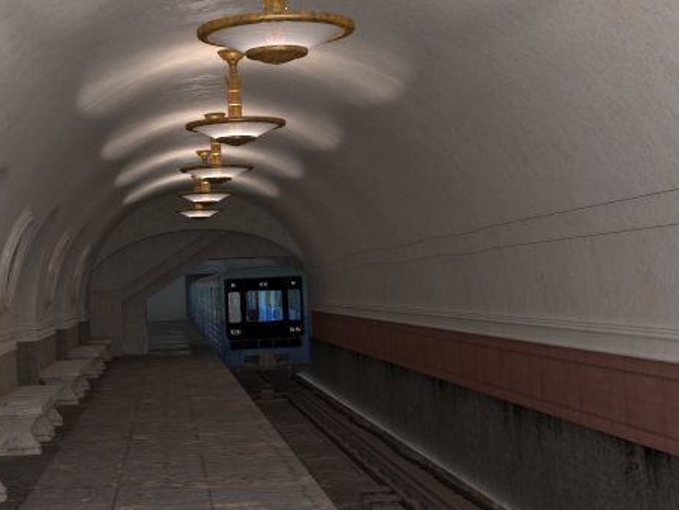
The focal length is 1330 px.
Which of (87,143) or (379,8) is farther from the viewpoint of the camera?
(87,143)

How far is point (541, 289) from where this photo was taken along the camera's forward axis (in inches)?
511

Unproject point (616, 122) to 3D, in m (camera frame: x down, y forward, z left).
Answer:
(-0.93, 9.53, -1.94)

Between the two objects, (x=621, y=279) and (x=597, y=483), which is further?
(x=597, y=483)

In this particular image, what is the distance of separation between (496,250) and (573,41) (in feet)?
17.8

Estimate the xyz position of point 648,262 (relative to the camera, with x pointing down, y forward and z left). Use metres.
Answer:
(0.06, 10.06, -2.28)

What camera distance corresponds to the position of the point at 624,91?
905cm

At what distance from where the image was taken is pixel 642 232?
32.9ft

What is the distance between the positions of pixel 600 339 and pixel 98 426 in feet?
23.9

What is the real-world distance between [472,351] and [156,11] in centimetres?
701

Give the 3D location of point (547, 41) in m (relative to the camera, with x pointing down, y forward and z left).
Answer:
(-1.49, 9.43, -1.44)

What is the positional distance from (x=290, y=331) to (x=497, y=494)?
17.1m

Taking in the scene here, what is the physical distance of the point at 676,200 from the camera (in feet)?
30.2

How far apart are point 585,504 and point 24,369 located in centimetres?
991

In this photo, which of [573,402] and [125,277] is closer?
[573,402]

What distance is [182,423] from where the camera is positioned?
53.4 ft

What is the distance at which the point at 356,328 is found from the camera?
25.7m

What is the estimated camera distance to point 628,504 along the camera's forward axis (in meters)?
11.2

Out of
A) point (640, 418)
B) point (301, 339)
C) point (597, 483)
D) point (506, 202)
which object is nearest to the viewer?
point (640, 418)

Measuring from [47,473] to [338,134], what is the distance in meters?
6.90

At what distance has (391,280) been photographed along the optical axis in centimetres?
2129

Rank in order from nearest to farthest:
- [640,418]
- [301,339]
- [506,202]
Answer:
[640,418]
[506,202]
[301,339]

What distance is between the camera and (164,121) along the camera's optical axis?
58.2 ft
